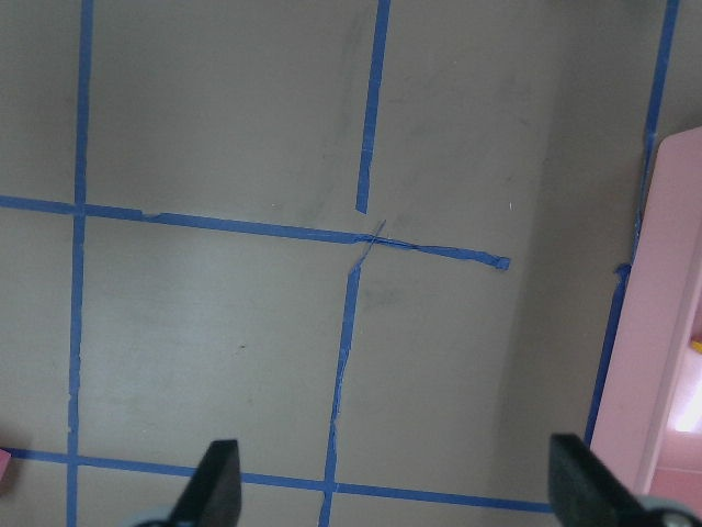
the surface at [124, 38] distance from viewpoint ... 41.7 cm
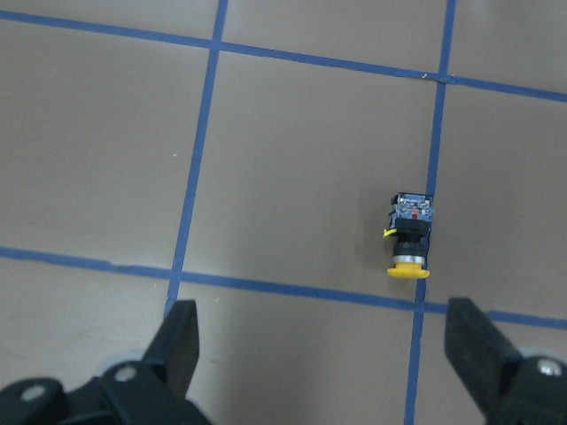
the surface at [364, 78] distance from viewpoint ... 43.1 cm
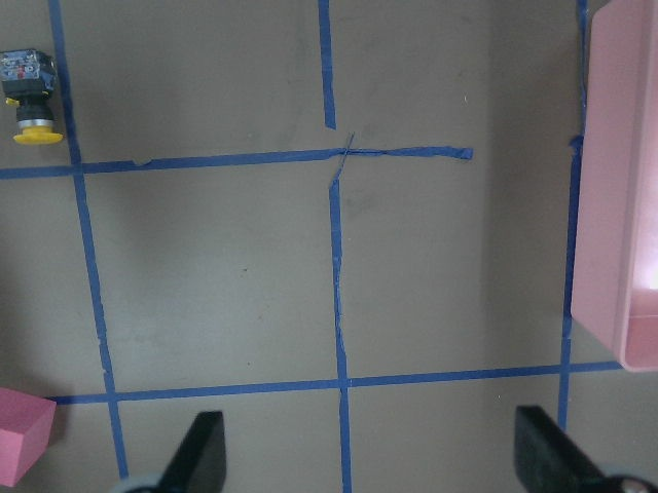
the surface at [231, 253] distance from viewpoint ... 47.1 cm
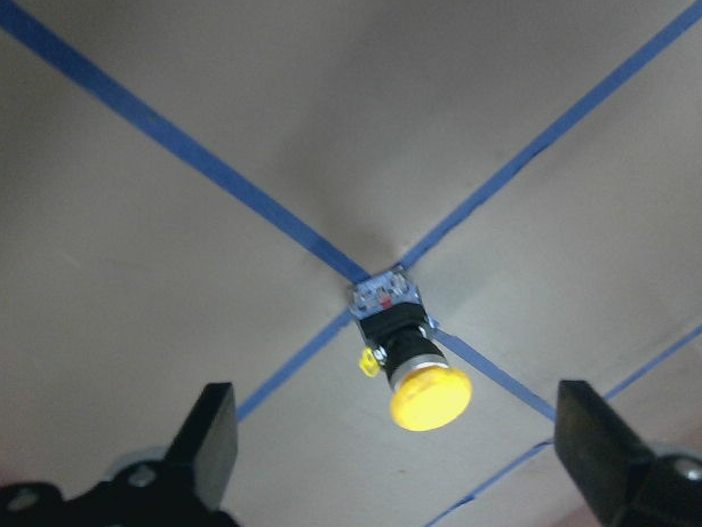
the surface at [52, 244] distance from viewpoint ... 23.0 cm
